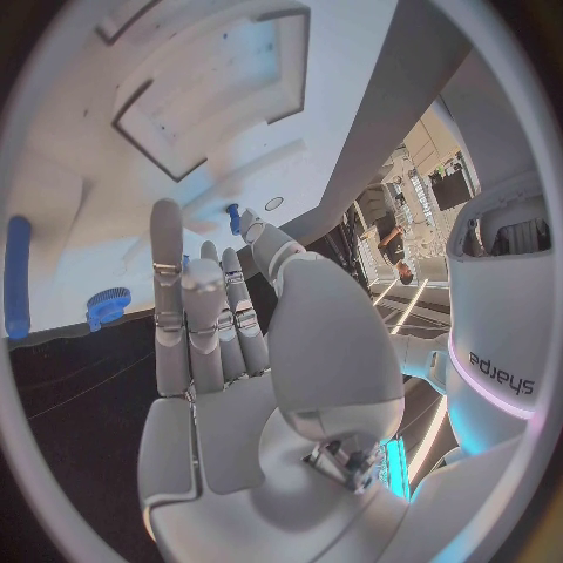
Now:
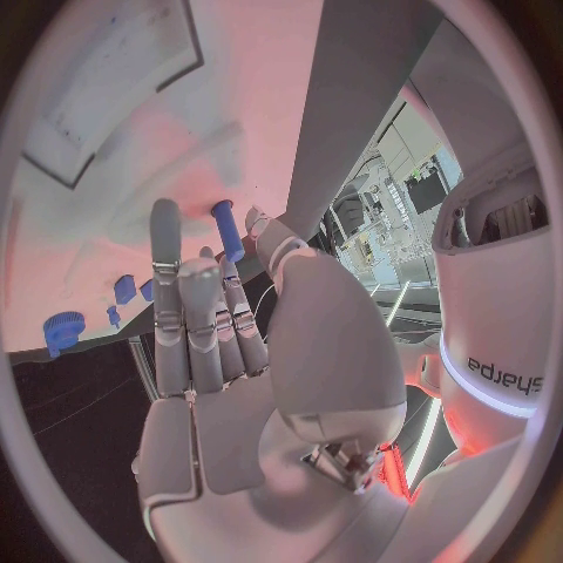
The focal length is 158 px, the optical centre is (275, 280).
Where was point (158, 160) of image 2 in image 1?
[238, 165]
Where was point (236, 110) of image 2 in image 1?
[302, 132]
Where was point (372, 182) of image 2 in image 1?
[395, 173]
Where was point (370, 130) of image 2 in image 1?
[399, 140]
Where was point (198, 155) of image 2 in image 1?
[268, 163]
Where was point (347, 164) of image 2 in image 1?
[377, 167]
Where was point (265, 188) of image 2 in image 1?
[308, 187]
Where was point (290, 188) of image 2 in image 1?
[327, 187]
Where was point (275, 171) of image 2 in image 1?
[318, 175]
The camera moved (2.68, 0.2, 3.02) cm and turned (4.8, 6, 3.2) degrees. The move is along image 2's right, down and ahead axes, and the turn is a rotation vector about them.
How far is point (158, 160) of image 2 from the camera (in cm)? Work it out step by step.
In image 1: (238, 165)
Lens distortion: too large to triangulate
Depth by eye ≈ 6.3 cm
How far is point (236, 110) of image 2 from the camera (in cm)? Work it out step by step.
In image 1: (302, 132)
Lens distortion: too large to triangulate
Depth by eye ≈ 6.9 cm
